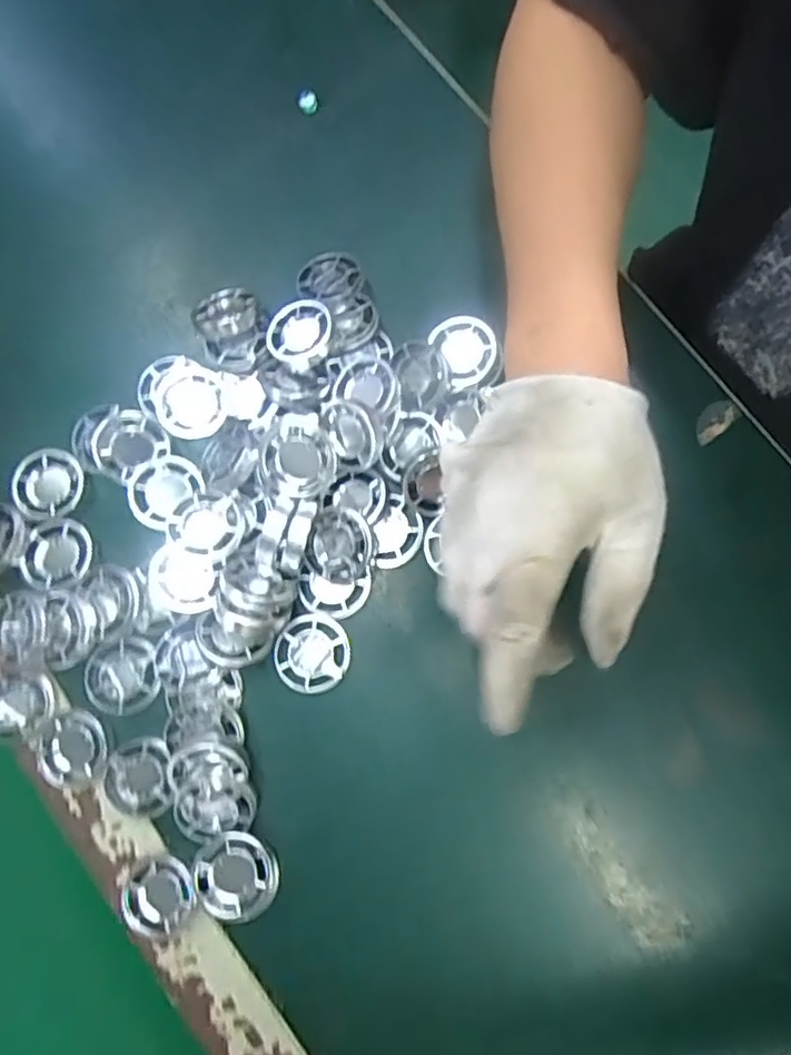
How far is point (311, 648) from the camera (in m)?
0.36
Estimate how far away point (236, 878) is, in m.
0.33
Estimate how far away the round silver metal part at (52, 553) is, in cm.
36.5
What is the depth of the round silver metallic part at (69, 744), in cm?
35.5
